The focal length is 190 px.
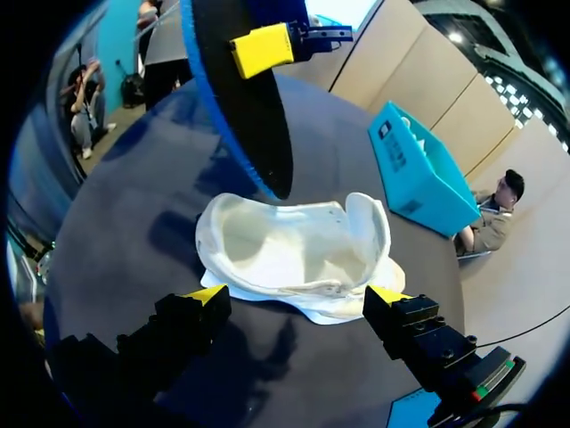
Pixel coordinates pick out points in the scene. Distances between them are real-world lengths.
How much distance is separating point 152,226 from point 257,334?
20.3 centimetres

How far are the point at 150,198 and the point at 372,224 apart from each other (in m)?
0.298

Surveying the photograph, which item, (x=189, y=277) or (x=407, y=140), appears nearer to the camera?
(x=189, y=277)

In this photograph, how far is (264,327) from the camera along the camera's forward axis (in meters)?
0.202

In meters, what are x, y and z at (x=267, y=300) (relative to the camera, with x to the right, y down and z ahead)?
(-0.038, 0.103, 0.220)

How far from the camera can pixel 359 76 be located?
1.399m

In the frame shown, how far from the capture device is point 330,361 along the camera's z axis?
0.201 meters

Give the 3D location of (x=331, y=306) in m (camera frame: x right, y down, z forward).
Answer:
(0.038, 0.097, 0.191)

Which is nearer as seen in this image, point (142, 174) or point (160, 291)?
point (160, 291)

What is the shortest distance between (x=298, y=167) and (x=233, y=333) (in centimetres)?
30.5

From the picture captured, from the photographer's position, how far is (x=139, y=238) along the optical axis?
191 millimetres

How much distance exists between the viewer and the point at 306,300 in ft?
0.550

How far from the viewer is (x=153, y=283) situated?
0.571ft

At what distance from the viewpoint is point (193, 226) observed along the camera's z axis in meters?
0.232

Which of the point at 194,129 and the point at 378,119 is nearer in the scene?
the point at 194,129

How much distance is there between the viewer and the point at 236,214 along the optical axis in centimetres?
16.6

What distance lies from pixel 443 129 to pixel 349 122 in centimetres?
209.6
